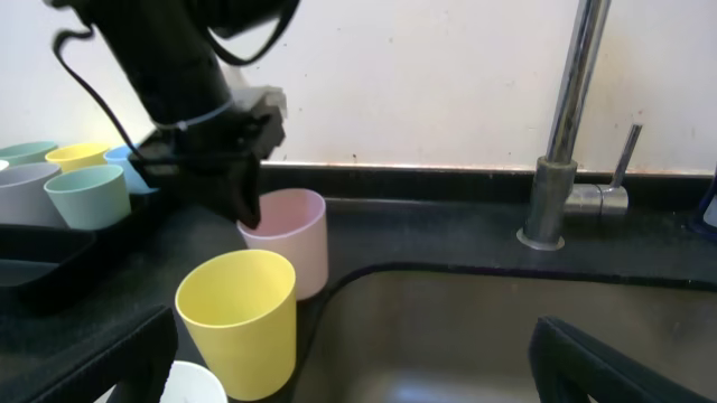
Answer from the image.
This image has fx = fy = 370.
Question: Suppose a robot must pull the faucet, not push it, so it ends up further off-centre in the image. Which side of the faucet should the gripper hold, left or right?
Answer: Right

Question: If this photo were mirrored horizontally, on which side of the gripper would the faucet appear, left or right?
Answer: Left

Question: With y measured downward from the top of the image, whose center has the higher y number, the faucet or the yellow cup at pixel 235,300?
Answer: The yellow cup

